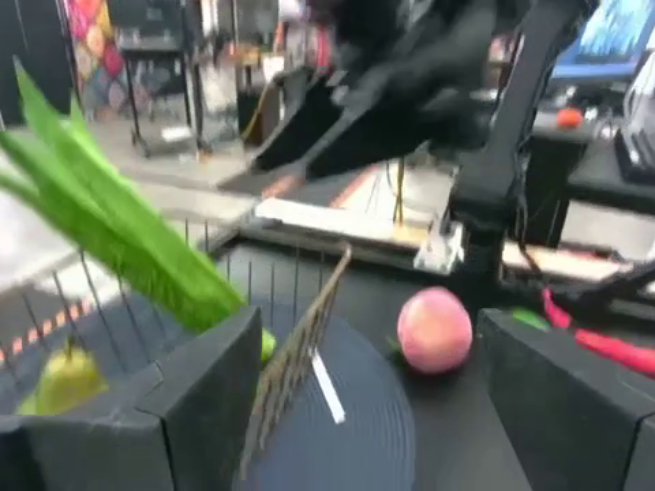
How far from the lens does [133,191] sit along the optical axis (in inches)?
15.60

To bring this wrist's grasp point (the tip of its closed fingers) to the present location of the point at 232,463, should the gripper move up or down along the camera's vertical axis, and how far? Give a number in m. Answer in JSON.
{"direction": "down", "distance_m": 0.022}

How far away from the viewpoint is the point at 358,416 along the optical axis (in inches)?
15.15

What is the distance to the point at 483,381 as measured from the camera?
0.431 metres

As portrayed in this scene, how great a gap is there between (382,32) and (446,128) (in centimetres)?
7.9

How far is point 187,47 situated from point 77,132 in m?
4.010

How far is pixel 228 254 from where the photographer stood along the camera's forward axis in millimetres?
655

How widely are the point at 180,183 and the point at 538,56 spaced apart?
10.892 ft

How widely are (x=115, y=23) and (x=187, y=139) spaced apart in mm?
1118

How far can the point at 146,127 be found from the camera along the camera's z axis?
465.3 cm

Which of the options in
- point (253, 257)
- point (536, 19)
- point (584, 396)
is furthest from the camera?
point (253, 257)

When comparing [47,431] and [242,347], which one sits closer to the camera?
[47,431]

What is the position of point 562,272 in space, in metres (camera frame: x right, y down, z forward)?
(0.334, 0.038, 0.622)

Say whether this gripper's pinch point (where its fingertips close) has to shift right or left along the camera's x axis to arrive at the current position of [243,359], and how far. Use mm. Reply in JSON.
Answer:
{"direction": "left", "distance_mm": 28}

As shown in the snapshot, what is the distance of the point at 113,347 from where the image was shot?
456 millimetres

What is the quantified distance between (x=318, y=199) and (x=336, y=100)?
2.911 m

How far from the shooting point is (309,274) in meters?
0.606

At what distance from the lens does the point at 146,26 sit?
3.724 meters

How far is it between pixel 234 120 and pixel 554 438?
4.784 m

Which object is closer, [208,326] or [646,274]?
[208,326]

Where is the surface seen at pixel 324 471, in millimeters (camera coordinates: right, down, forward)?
(-3, 174, 336)

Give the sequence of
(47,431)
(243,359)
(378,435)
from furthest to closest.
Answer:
(378,435) > (243,359) > (47,431)

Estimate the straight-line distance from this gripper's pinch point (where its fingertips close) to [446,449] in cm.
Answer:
30.3

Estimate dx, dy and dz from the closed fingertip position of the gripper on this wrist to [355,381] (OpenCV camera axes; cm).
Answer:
(1.6, 11.1, 31.5)

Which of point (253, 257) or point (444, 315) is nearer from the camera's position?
point (444, 315)

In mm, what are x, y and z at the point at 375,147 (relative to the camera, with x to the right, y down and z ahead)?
(30, -60, 273)

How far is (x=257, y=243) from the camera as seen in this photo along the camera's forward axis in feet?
2.240
